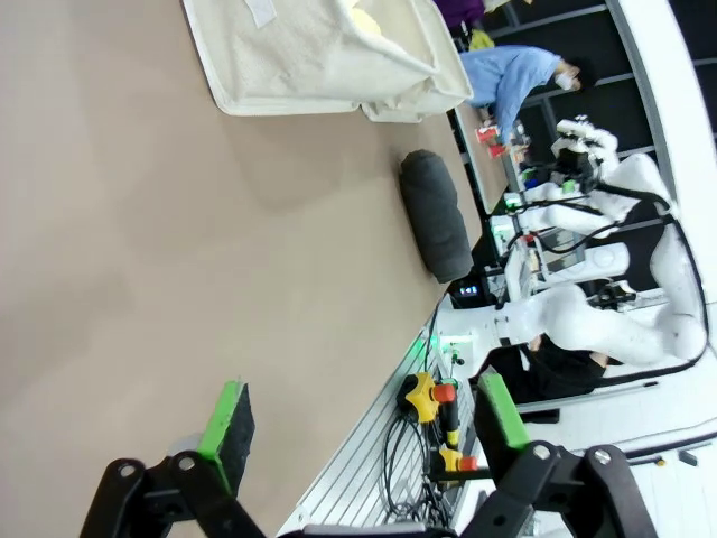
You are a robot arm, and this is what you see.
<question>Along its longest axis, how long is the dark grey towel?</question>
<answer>The longest visible dimension of the dark grey towel is 21.0 centimetres.</answer>
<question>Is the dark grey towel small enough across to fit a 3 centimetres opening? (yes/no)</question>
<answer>No</answer>
